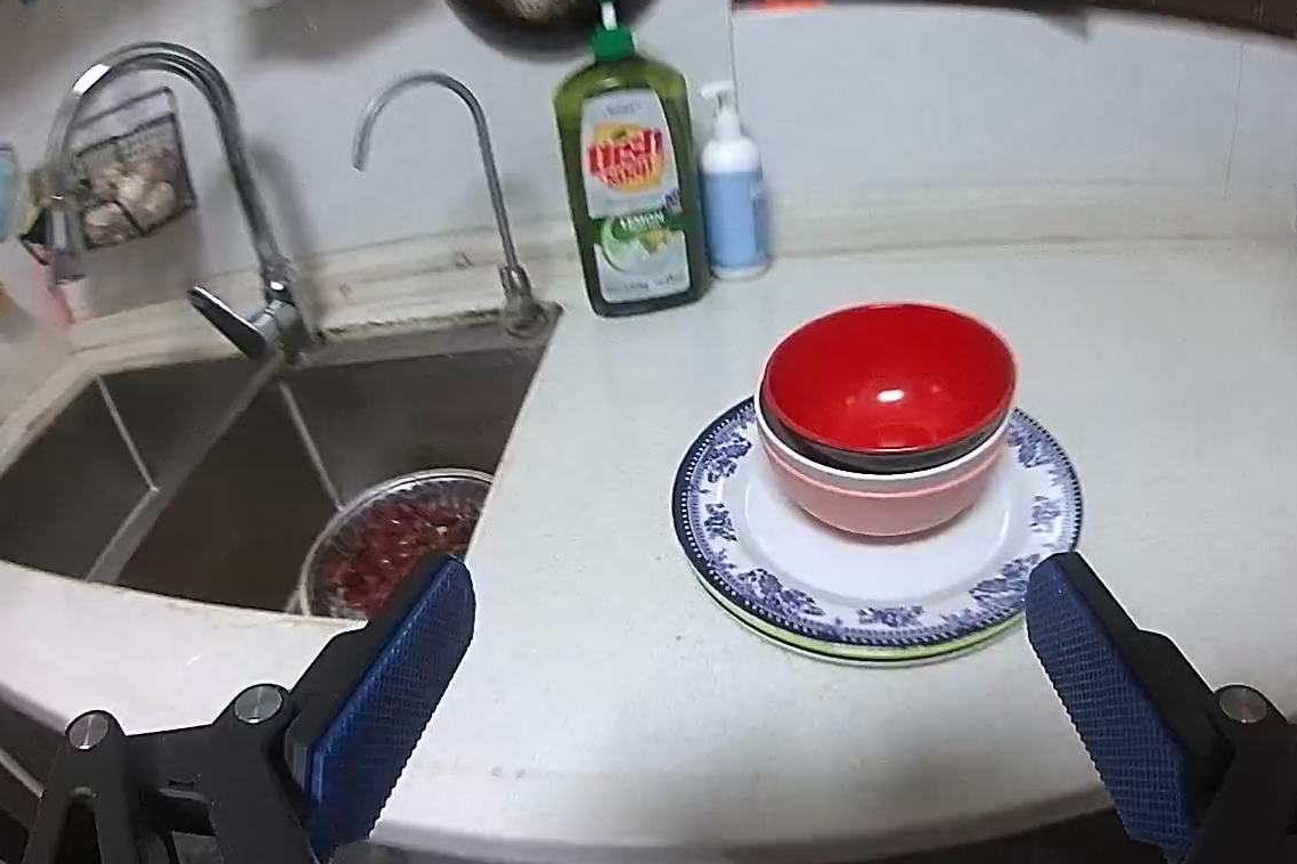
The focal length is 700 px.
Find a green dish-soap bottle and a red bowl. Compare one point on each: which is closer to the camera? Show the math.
Green dish-soap bottle: at (621, 109), depth ≈ 51.6 cm
Red bowl: at (881, 376), depth ≈ 36.9 cm
Compare the depths: 36.9 < 51.6
Closer: red bowl
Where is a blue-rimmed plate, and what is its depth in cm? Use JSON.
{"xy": [830, 593], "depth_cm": 31.1}
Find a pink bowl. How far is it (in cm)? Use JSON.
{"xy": [881, 515], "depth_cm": 30.7}
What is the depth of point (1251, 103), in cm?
62.5
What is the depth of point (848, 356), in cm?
37.0
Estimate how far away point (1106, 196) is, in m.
0.68
